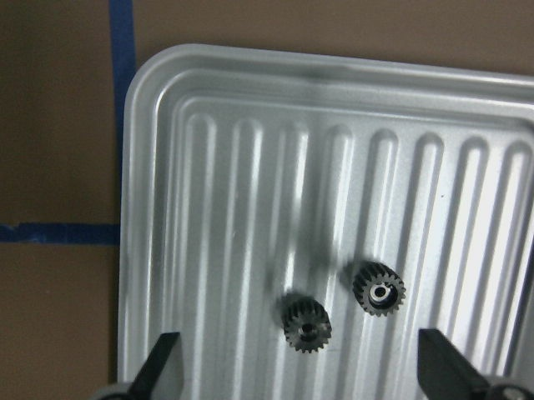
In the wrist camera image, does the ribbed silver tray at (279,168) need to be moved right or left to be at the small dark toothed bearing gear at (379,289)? right
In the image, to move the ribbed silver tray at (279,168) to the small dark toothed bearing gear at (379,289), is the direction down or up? down
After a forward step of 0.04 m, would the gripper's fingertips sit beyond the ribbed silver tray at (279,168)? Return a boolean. true
